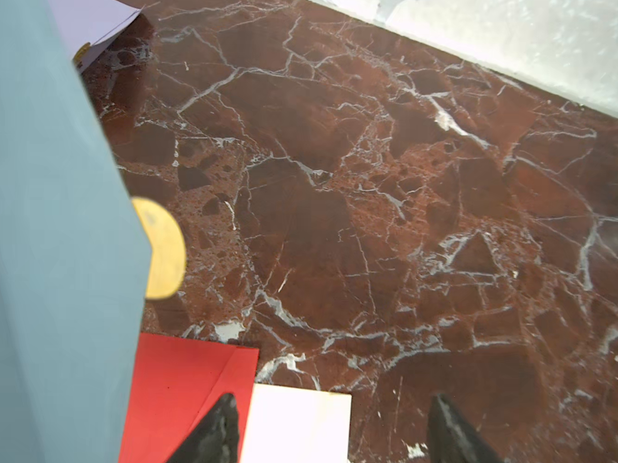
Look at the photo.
By how much, and which way, is the red envelope at (185, 371) off to the side of the gripper?
A: 10 cm to the left
B: 10 cm to the right
A: 10 cm to the left
Compute the depth of the red envelope at (185, 371) in camera coordinates.
A: 49 cm
B: 22 cm
B: 22 cm
